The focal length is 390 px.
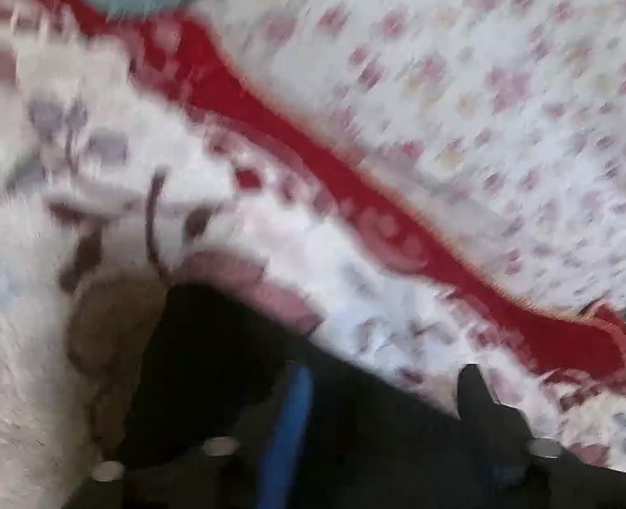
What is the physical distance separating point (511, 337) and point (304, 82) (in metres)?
0.402

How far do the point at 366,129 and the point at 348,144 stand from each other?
0.025m

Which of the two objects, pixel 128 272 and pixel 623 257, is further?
pixel 623 257

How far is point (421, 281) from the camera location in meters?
0.339

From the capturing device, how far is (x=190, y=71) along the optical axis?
285 mm

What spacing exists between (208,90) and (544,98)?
15.39 inches

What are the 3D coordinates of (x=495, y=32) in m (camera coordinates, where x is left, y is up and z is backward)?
(-0.189, 0.254, -0.353)

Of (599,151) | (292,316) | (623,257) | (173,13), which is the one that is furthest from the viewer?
(623,257)

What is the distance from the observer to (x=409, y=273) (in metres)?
0.335

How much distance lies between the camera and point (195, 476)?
71 mm

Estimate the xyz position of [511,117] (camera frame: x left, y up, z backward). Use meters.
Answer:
(-0.228, 0.168, -0.403)

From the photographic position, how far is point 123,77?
214mm

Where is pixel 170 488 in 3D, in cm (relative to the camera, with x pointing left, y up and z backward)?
(3.2, -4.7, -6.8)

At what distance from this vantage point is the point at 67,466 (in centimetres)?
11.4

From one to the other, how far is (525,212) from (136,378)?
475 mm

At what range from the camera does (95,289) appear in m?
0.156

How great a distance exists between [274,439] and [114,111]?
0.684 feet

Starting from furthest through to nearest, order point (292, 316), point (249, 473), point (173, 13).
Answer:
point (173, 13)
point (292, 316)
point (249, 473)

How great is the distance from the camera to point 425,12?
33.5 cm

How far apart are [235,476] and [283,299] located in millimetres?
155

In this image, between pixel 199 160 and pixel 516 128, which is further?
pixel 516 128

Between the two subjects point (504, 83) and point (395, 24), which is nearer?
point (395, 24)

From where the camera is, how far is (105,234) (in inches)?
6.72
